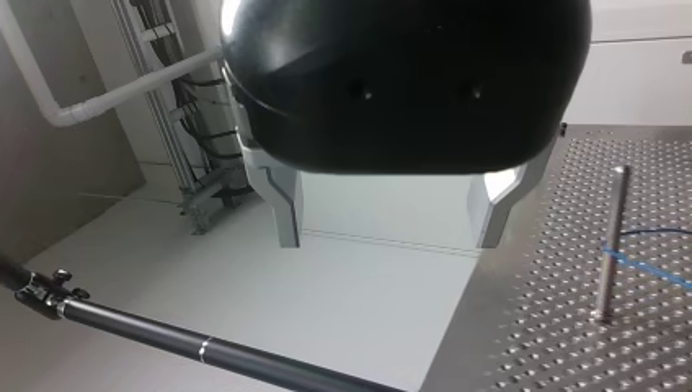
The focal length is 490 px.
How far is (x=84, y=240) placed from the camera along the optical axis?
89.55 inches

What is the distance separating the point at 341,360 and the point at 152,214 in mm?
1420

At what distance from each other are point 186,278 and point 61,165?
37.87 inches

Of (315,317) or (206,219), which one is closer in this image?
(315,317)

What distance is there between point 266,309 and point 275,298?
0.056 m

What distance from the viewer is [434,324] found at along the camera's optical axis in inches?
56.78

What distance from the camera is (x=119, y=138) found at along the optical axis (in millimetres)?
2534

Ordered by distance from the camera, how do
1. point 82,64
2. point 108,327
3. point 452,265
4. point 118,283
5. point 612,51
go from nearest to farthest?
point 108,327 → point 612,51 → point 452,265 → point 118,283 → point 82,64

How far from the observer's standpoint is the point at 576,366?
1.392 ft

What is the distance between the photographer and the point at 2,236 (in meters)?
2.126

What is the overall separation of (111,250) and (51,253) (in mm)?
315

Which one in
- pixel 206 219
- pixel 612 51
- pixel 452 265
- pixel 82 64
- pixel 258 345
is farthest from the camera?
pixel 82 64

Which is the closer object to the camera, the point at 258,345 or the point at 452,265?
the point at 258,345

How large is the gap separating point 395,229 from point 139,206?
4.646 feet

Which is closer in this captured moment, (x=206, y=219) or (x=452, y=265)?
(x=452, y=265)

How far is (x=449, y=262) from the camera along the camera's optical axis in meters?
1.676

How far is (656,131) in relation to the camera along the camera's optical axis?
30.84 inches

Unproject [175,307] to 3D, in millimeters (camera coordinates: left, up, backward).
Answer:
(613, -335, -1730)

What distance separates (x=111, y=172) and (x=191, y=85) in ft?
2.780

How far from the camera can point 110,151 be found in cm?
249.9

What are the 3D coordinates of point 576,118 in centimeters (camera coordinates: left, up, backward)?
(-62.1, 25.6, -137.3)

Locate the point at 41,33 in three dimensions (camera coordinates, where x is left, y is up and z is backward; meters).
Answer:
(1.353, 0.777, -2.164)

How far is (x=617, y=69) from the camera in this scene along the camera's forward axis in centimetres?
126.5
